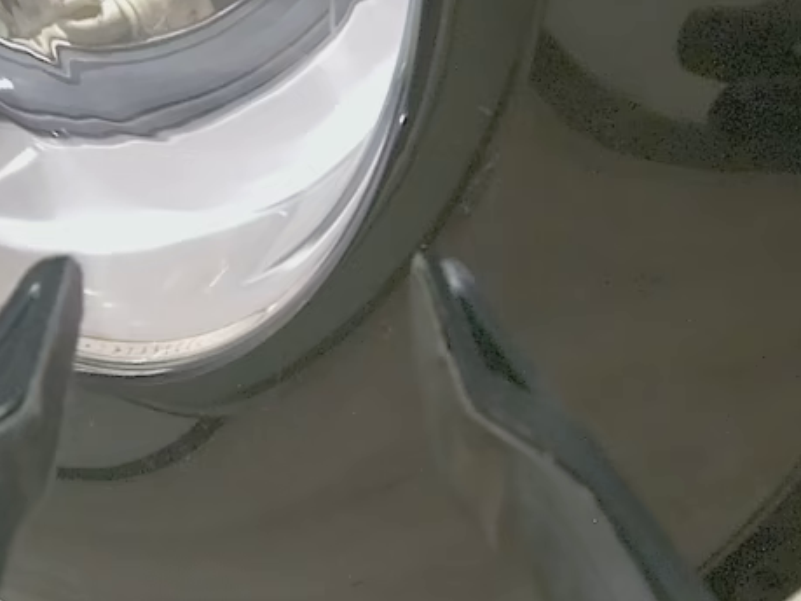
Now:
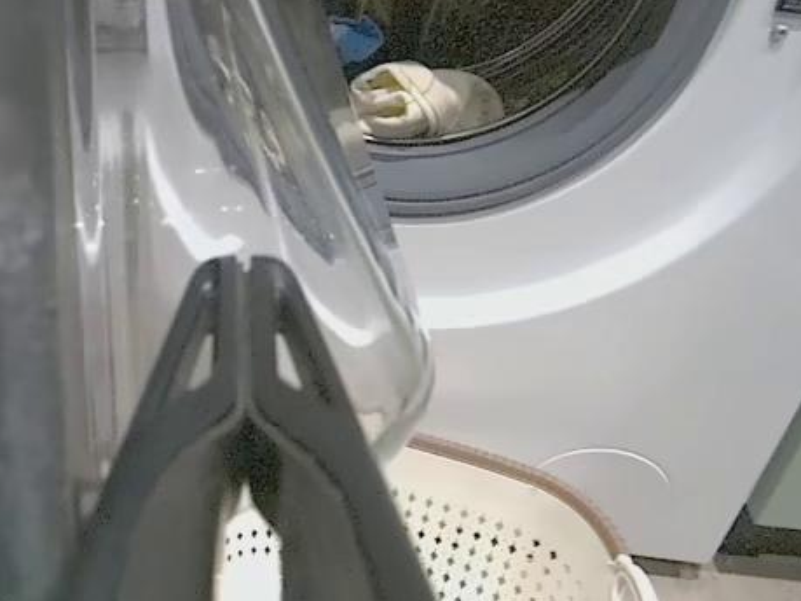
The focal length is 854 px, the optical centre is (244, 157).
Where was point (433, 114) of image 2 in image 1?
[133, 13]
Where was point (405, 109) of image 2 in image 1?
[100, 8]
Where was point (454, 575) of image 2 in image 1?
hidden
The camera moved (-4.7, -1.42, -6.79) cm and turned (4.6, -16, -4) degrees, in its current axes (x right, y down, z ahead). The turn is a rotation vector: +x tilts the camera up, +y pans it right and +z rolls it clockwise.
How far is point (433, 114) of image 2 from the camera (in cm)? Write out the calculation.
Same point in image 1: (133, 13)
Lens distortion: small
With the camera's turn undone = (133, 13) rotated by (-4.6, 16, 4) degrees = (381, 84)
Parallax in x = 381 - 433 = -52 px
Pixels from centre = 381 - 244 = 137 px
Depth = (focal length · move right - pixels from centre · move ahead) / parallax = (854 · (-4.7) - 137 · (-6.79)) / (-52) = (-4013.8 - (-930.23)) / (-52) = -3083.57 / (-52) = 59.3 cm
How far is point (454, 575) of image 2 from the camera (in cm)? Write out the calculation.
Same point in image 1: hidden, so can't triangulate
Estimated depth ≈ 63.2 cm
